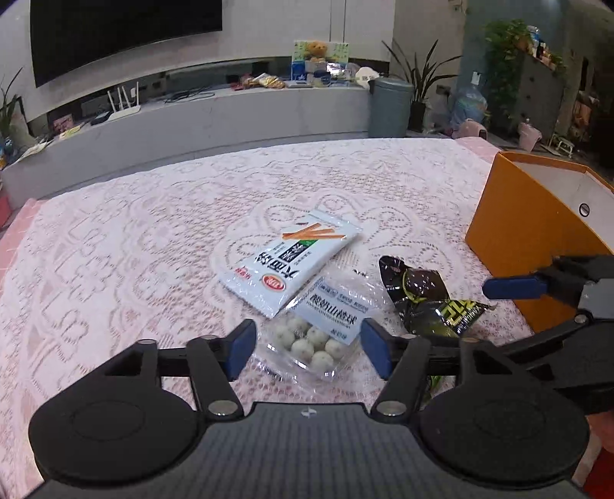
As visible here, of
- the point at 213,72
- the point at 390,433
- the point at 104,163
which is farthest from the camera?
the point at 213,72

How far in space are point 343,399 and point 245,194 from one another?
278 mm

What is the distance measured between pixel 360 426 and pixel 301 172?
0.387 meters

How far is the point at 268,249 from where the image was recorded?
268mm

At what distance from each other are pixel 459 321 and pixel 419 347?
0.366ft

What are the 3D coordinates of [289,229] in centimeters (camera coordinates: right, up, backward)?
(-1.9, 3.0, -29.3)

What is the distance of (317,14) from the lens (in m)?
1.306

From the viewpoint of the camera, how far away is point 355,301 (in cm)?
22.1

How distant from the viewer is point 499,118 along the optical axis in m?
2.010

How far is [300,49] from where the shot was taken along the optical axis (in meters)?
1.445

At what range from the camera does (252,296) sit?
232mm

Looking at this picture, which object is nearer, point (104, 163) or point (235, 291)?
point (235, 291)

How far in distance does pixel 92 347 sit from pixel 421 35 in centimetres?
244.4

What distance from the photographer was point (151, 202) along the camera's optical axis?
0.350 metres

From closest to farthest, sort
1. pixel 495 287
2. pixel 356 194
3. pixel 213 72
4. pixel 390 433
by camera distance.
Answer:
pixel 390 433 < pixel 495 287 < pixel 356 194 < pixel 213 72

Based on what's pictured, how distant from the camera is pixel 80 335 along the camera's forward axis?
0.197 meters

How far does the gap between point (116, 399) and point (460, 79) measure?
108.56 inches

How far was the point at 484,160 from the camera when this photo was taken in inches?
20.05

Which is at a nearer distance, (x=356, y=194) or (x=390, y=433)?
(x=390, y=433)

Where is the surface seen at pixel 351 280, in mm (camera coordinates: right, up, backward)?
(39, -20, -255)

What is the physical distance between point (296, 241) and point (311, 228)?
0.024 m

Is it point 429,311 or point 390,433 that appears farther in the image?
point 429,311

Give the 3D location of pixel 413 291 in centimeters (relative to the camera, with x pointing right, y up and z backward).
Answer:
(8.2, -2.6, -21.0)
